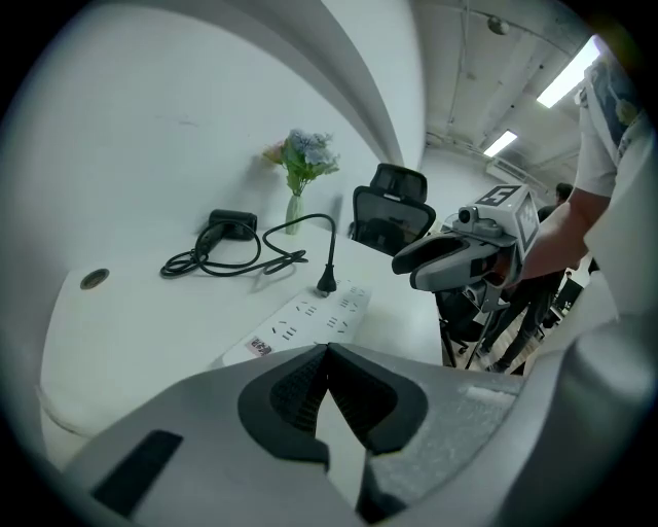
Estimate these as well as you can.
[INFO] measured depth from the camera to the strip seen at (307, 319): 173 mm.
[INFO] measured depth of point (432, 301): 330 mm.
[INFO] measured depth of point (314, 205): 793 mm.
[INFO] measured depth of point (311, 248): 445 mm.
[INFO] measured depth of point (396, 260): 189 mm.
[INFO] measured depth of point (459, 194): 3332 mm.
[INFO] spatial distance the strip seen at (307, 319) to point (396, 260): 131 mm.
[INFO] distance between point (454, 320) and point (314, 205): 1176 mm.
